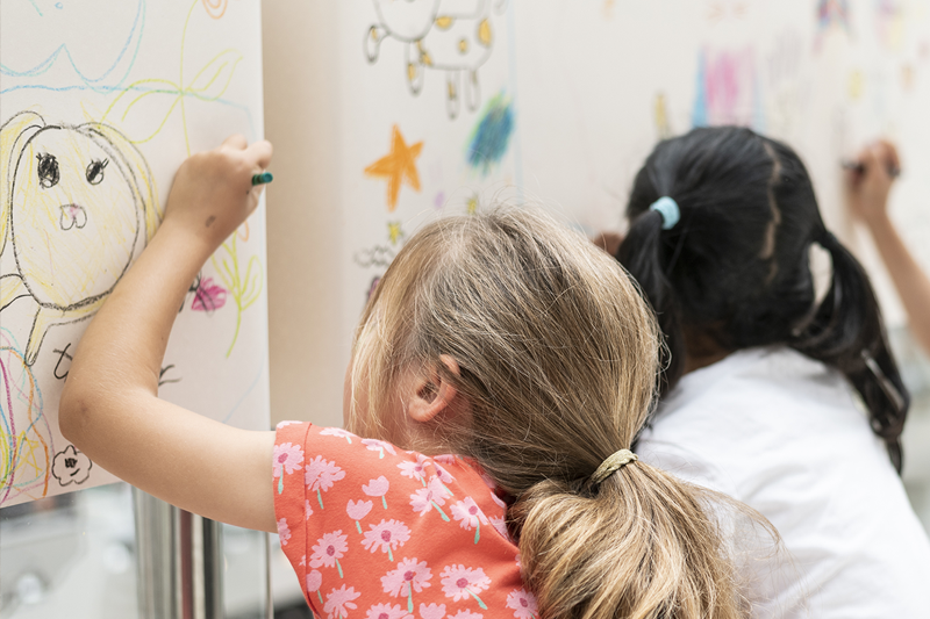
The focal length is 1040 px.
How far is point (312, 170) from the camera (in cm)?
76.5
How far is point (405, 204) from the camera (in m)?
0.819
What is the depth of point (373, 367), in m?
0.617
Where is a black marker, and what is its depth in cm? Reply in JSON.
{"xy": [861, 168], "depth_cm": 118.4}
